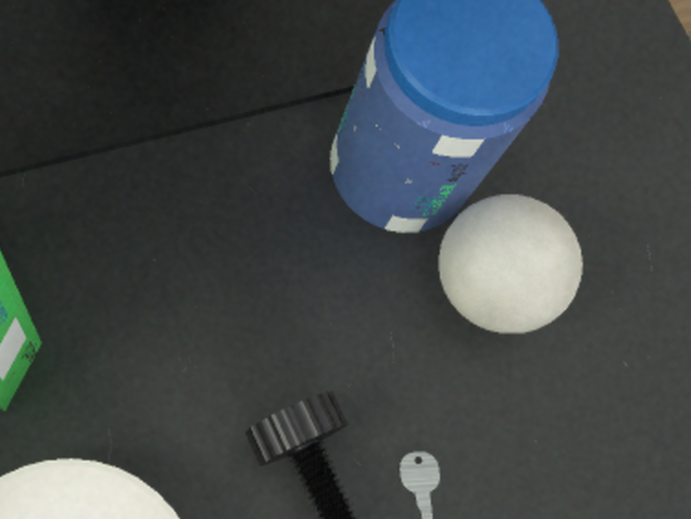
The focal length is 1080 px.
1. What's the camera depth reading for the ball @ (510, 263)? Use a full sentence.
The ball @ (510, 263) lies at roughly 53.4 centimeters from the camera.
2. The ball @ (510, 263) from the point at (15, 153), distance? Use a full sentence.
Between the ball @ (510, 263) and the point at (15, 153), the distance is 26.8 centimeters.
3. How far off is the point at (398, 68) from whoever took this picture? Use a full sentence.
The point at (398, 68) appears at a camera distance of 46.3 centimeters.
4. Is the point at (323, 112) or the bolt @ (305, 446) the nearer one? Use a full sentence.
The nearer to the camera, of the point at (323, 112) and the bolt @ (305, 446), is the bolt @ (305, 446).
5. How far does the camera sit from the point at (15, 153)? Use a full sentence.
In this image, the depth of the point at (15, 153) is roughly 57.2 centimeters.
